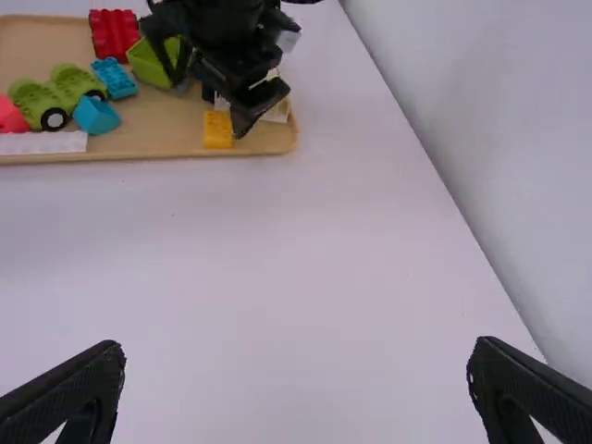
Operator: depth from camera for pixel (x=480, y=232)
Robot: about 46.8 centimeters
